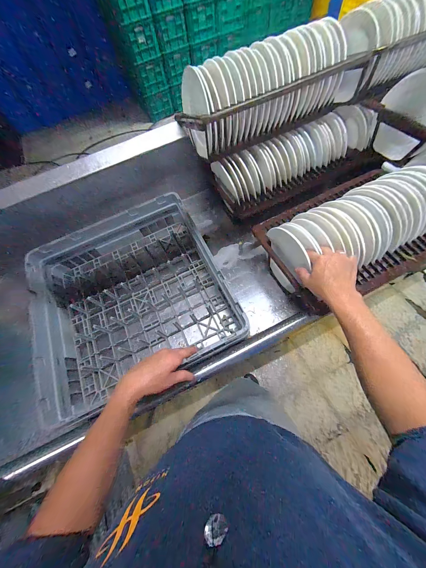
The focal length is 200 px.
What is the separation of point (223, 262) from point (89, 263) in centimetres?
47.4

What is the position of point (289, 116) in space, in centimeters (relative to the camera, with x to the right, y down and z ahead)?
(23.0, -50.5, 61.2)

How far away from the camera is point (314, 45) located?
534 mm

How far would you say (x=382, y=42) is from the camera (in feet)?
1.884

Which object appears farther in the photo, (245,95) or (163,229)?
(163,229)

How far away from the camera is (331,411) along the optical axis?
127.9cm

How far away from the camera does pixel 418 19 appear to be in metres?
0.577

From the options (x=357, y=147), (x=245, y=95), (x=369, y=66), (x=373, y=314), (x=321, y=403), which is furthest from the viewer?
(x=373, y=314)

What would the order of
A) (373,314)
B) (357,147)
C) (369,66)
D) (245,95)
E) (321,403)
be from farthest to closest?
(373,314) > (321,403) > (357,147) > (369,66) > (245,95)

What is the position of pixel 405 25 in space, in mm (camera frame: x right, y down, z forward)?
(544, -732, 573)

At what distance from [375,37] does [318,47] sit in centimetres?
20.5

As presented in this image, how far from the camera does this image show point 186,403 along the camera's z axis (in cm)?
119.8

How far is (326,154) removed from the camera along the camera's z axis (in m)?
0.687

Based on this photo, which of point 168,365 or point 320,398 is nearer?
point 168,365

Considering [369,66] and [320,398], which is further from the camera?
[320,398]

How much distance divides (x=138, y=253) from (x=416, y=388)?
193.2cm

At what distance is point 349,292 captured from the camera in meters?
0.393

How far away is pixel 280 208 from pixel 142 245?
1.679 feet

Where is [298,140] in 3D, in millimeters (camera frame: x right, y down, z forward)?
(275, -465, 655)

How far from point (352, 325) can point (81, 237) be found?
2.518ft

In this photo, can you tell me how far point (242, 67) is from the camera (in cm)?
50.4

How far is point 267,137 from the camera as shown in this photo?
0.640 metres

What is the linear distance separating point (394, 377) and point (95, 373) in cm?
189.7
